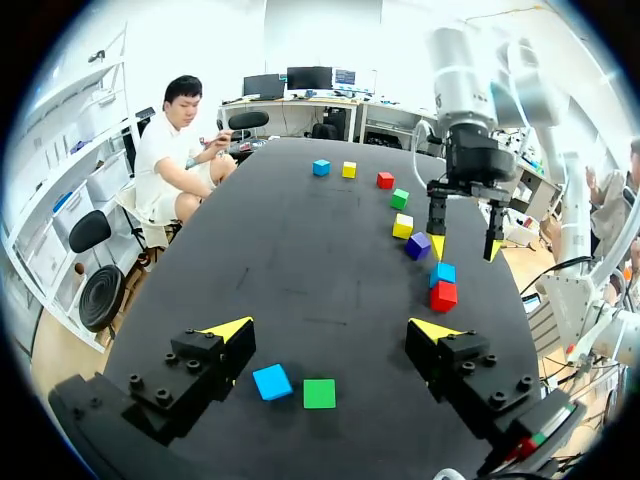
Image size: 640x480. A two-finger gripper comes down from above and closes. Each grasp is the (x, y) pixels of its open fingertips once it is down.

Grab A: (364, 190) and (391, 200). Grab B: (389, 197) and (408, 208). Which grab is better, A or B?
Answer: B

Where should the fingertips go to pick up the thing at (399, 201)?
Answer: [[388, 198], [409, 206]]

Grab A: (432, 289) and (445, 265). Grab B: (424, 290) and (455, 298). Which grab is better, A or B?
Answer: B

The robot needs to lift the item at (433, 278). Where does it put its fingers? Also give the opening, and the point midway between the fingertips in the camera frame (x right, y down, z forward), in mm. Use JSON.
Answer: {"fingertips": [[418, 280], [460, 301]], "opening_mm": 77, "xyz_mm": [164, 69, 278]}

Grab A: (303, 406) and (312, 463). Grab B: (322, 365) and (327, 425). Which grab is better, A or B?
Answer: B

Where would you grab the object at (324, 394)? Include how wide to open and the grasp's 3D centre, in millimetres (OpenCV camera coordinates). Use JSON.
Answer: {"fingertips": [[319, 423], [320, 367]], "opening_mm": 66, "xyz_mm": [-10, 157, 178]}

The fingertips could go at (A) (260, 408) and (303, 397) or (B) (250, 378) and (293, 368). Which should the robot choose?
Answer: B

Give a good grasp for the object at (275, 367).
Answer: [[252, 389], [296, 372]]

